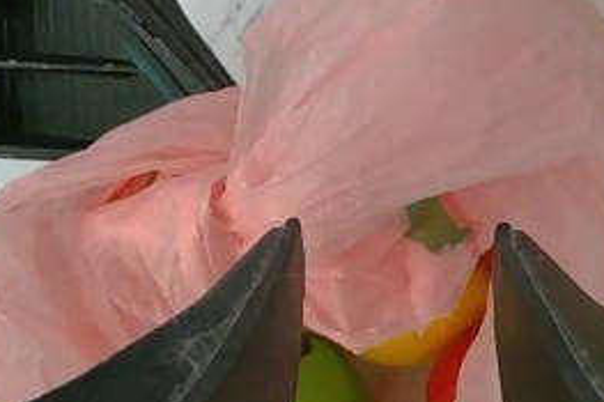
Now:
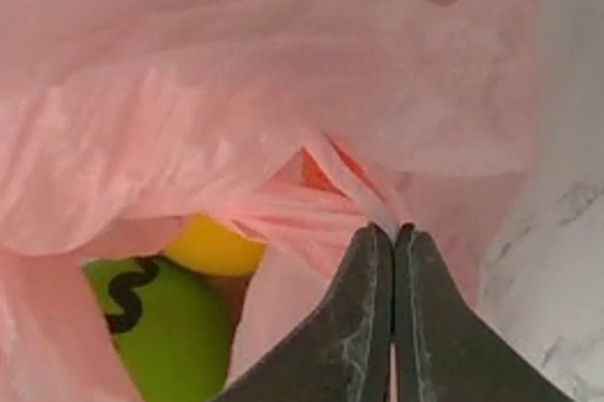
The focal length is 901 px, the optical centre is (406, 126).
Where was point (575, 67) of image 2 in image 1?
out of view
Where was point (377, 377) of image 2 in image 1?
on the gripper
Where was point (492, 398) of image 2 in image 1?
on the gripper
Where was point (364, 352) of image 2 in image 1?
on the gripper
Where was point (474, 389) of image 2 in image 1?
on the gripper
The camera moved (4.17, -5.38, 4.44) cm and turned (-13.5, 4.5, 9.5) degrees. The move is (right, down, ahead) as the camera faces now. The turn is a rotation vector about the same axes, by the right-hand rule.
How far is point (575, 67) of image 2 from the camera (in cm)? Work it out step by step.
Match in image 1: out of view, so can't triangulate
Estimated depth ≈ 35.8 cm
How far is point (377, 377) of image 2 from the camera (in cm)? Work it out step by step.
Match in image 1: it moves with the camera, so can't triangulate
Estimated depth ≈ 8.8 cm
